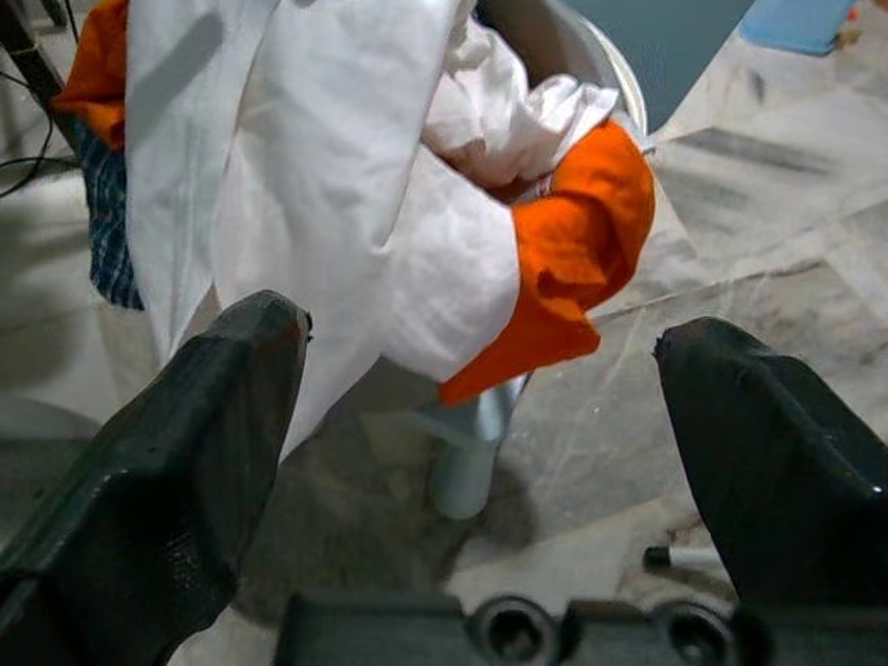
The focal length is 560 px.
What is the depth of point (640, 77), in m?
0.491
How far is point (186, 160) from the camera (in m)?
0.259
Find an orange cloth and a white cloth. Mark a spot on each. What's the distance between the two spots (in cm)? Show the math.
Orange cloth: pixel (580, 235), depth ≈ 30.0 cm
White cloth: pixel (303, 190), depth ≈ 25.8 cm
Offset in the image plane ≈ 13.8 cm
Depth offset = 30.0 − 25.8 = 4.2 cm
Straight-line distance = √(offset in the image plane² + depth offset²) = √(13.8² + 4.2²) = 14.4 cm
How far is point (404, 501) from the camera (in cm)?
78.5
